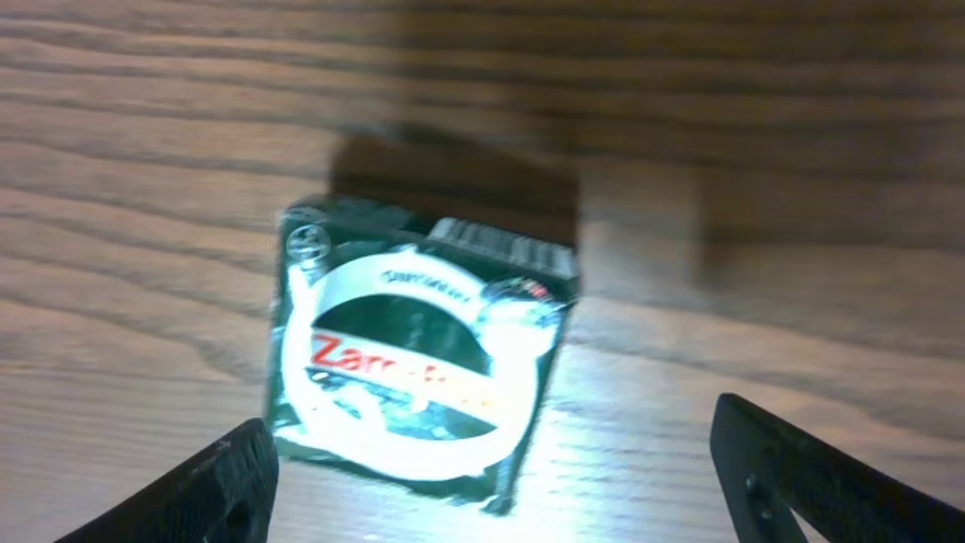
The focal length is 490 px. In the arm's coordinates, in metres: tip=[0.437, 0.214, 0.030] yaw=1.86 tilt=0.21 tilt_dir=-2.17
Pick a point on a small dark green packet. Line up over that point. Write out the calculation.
Small dark green packet: at (415, 362)
Going straight down, the gripper lands at: (477, 449)
Error right in the picture ≈ -0.012 m
Error up in the picture ≈ 0.017 m
Picture right, in the arm's axes = (cos(yaw), sin(yaw)) = (cos(1.86), sin(1.86)) = (-0.285, 0.958)
Picture up, in the arm's axes = (-sin(yaw), cos(yaw)) = (-0.958, -0.285)
Move = error right × picture right + error up × picture up = -0.012 × (-0.285, 0.958) + 0.017 × (-0.958, -0.285) = (-0.013, -0.016) m
Goal = tip + move = (0.437, 0.214) + (-0.013, -0.016) = (0.424, 0.198) m
Length of the move = √((-0.013)² + (-0.016)²) = 0.021 m
Lined up to begin with (within 0.02 m)? 0.021 ≥ 0.02, so no
